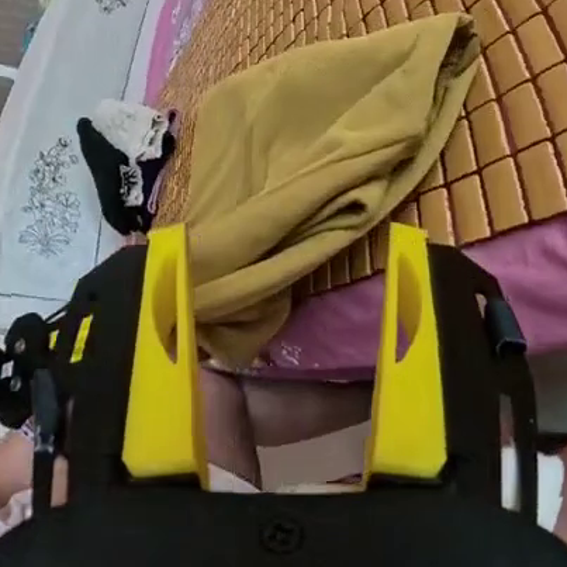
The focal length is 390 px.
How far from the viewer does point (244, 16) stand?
1.971ft

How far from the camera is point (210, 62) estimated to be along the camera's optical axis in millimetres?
739

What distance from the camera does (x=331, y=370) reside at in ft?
1.317

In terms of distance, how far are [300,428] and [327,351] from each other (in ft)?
1.188

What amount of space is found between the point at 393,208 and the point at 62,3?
5.959 feet

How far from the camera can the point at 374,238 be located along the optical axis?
28.0 centimetres

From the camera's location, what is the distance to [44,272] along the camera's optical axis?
1162 mm

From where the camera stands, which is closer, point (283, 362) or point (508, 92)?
point (508, 92)

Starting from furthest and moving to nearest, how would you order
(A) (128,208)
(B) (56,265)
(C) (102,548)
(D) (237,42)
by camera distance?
1. (B) (56,265)
2. (A) (128,208)
3. (D) (237,42)
4. (C) (102,548)

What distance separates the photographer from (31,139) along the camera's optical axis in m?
1.174

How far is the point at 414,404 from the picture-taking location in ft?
0.232

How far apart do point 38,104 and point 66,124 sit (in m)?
0.142

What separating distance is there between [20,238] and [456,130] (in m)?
1.340

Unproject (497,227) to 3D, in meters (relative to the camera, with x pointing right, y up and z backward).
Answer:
(0.117, 0.028, -0.197)

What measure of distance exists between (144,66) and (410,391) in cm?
168.9

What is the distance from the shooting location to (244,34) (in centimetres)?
58.4

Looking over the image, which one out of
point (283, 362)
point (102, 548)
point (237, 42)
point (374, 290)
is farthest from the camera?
point (237, 42)

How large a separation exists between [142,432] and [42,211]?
138.0 cm

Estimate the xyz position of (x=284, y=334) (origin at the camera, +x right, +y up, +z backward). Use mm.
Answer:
(1, -53, -410)

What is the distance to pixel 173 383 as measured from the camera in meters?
0.074

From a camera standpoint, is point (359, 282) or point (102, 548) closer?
point (102, 548)

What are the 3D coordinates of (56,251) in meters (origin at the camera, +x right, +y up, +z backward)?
(-0.748, 0.089, -1.183)

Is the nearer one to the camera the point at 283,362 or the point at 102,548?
the point at 102,548
